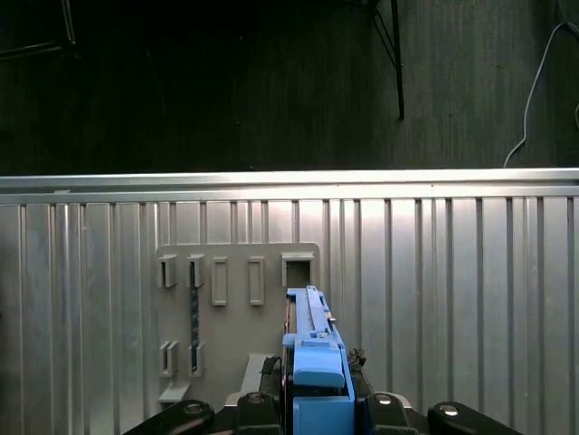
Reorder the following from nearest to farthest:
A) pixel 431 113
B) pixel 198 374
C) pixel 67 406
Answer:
pixel 198 374 < pixel 67 406 < pixel 431 113

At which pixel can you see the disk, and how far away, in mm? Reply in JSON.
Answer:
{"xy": [313, 350], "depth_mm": 135}

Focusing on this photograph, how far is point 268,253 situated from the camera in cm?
45.1

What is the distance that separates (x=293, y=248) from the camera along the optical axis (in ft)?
1.491

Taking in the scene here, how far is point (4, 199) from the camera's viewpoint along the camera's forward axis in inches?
18.14

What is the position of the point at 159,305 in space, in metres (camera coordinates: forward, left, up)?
(0.456, 0.166, -0.108)

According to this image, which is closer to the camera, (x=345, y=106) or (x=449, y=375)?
(x=449, y=375)

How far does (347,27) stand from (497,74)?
1.812ft

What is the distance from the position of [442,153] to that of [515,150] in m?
0.257

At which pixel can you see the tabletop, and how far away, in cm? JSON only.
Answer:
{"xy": [452, 291], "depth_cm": 46.2}

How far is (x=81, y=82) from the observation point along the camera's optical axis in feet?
4.182

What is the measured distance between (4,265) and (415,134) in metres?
1.190

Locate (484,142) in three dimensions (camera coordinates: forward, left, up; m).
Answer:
(1.249, -0.685, 0.277)

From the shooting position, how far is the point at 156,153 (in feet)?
4.159

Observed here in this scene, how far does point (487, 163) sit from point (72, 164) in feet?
4.835

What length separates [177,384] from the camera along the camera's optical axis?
449mm

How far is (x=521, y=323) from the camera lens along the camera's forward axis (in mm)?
461

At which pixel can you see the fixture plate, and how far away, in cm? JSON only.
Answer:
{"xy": [234, 317], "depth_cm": 45.2}

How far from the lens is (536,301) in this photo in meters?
0.461

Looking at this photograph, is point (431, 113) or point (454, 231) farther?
point (431, 113)
